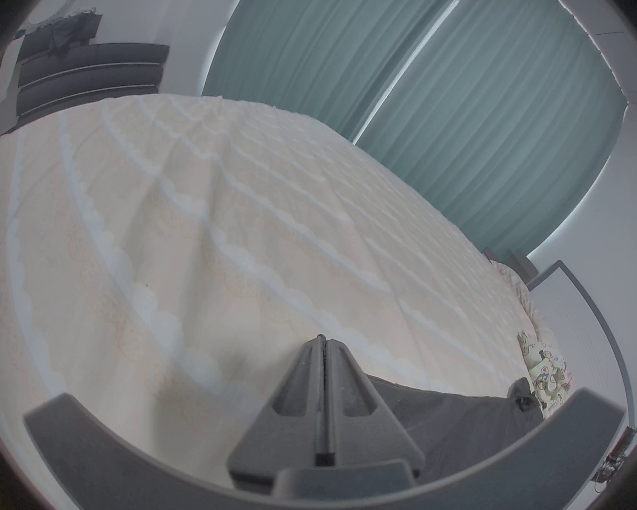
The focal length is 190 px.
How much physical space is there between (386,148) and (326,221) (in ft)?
4.16

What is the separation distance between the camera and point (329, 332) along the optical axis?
139 mm

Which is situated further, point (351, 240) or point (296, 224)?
point (351, 240)

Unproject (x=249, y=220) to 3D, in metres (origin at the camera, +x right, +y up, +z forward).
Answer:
(-0.067, 0.032, 0.171)

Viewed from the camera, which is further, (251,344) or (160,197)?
(160,197)

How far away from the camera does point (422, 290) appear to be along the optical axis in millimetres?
251

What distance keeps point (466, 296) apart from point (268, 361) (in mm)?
424

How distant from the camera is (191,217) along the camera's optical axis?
0.14m

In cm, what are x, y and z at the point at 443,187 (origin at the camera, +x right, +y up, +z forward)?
(92.2, 49.5, 116.9)

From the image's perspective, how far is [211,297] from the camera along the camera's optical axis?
11.0 centimetres

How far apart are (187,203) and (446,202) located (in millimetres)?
1576

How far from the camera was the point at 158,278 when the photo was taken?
0.317ft

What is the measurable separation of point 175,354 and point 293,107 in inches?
64.99

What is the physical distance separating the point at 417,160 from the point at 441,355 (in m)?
1.36

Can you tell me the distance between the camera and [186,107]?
0.27 metres

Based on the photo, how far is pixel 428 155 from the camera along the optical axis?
109.1cm

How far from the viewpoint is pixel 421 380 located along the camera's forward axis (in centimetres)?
14.5

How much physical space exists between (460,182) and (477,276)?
97.6 cm

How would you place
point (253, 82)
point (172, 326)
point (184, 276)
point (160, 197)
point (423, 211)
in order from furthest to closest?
point (253, 82) → point (423, 211) → point (160, 197) → point (184, 276) → point (172, 326)

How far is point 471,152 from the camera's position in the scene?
3.130ft

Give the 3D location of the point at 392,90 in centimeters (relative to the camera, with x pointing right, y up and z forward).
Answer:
(49.0, 108.9, 92.4)

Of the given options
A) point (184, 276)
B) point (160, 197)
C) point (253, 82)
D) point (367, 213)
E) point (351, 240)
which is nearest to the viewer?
point (184, 276)

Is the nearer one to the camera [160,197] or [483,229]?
[160,197]
